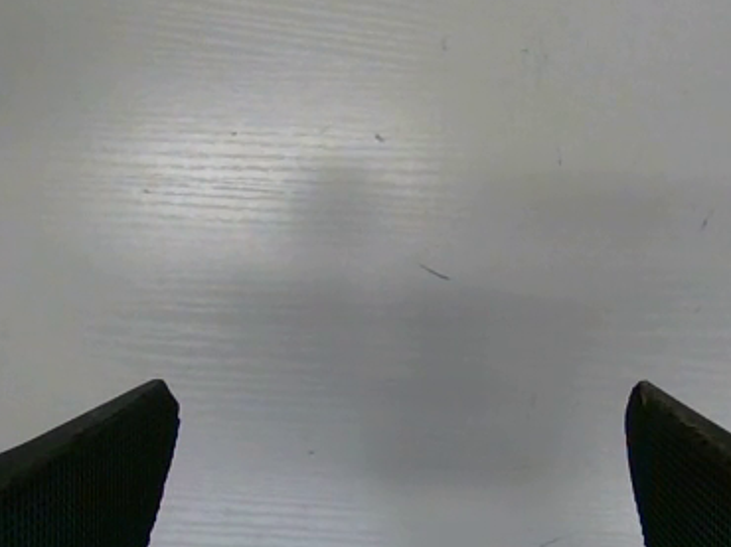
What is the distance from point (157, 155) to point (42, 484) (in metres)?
0.219

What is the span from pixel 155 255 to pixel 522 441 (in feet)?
0.546

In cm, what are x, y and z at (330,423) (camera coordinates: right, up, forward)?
(-1.4, -6.1, 31.6)

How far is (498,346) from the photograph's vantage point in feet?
1.038

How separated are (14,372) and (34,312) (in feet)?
0.081

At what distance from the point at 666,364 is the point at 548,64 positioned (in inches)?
5.30

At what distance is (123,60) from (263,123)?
0.184ft

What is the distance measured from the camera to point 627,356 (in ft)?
1.047

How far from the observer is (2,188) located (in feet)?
0.992

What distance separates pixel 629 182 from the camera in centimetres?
31.3

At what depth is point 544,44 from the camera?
307 mm

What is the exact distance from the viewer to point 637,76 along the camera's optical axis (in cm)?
31.0

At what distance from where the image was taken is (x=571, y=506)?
1.062 feet

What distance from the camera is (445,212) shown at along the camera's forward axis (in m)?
0.311

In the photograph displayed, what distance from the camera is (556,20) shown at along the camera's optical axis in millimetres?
306

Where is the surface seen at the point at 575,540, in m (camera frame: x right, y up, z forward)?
(0.091, -0.116, 0.325)

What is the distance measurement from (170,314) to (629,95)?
20.3cm

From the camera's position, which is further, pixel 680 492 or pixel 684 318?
pixel 684 318

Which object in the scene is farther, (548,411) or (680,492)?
(548,411)

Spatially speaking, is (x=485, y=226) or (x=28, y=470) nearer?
(x=28, y=470)

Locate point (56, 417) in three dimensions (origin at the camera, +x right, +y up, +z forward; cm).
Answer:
(-12.0, -5.7, 31.1)
